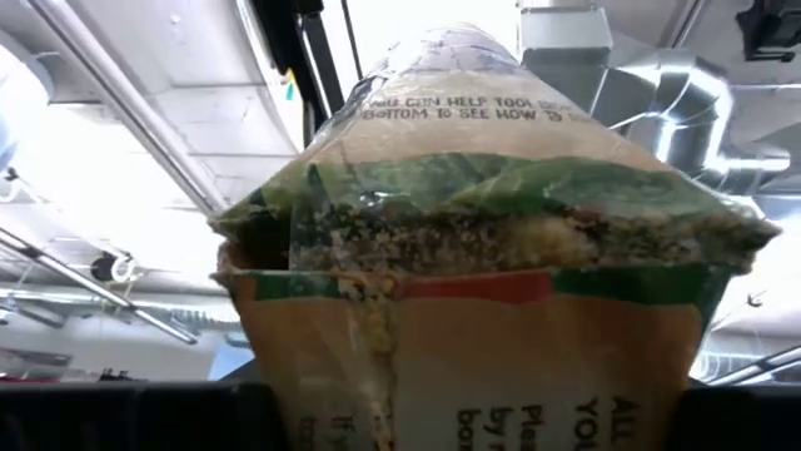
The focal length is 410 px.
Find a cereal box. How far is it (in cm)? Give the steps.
Pixel: (476, 251)
Edge pixels: (282, 170), (667, 424)
Apparent size = sqrt((667 - 282)^2 + (424 - 170)^2) = 461 px
Actual size ≈ 6.3 cm
Distance from the camera = focal length * actual size / apparent size = 410 * 6.3 / 461 = 5.6 cm
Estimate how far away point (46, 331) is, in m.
5.072
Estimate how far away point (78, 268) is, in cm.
479.3
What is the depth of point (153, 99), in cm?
269.0
